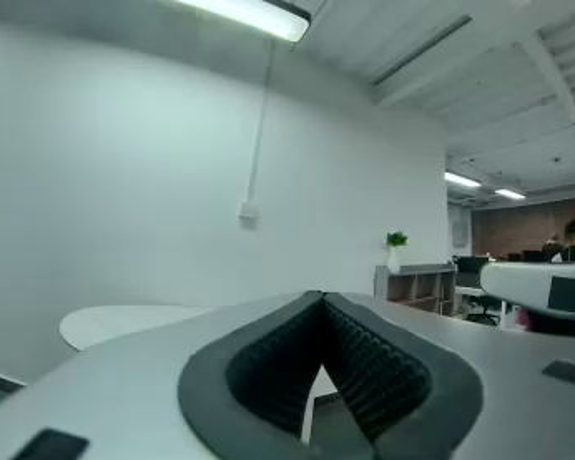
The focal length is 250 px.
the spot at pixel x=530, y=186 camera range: 12.7 feet
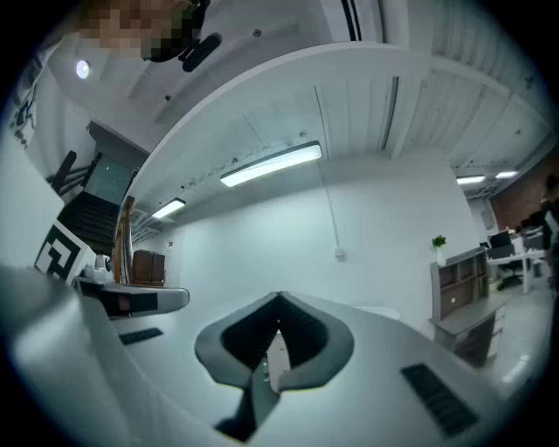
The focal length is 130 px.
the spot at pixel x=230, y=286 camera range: 5.5 feet
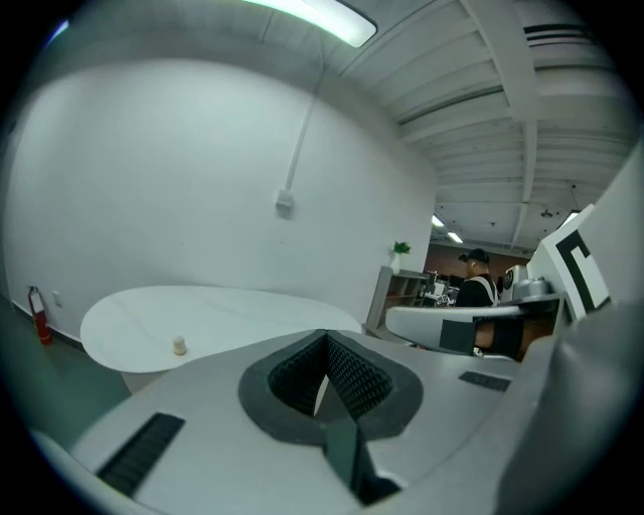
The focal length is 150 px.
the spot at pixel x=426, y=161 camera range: 5.0 feet
